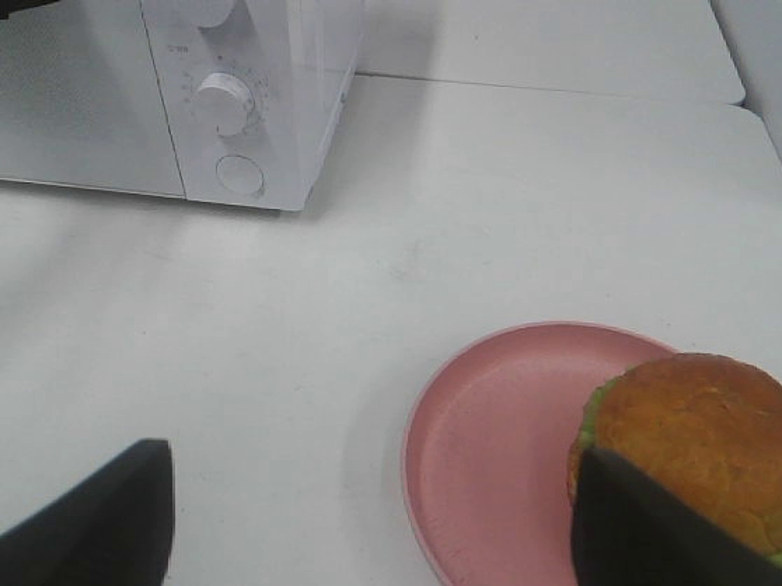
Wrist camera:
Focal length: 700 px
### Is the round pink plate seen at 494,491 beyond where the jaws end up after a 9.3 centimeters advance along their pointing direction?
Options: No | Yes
Yes

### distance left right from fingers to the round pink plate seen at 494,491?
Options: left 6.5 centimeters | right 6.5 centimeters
right 6.5 centimeters

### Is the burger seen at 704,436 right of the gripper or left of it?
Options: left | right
right

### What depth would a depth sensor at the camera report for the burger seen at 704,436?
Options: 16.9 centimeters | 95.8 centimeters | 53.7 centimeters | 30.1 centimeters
30.1 centimeters

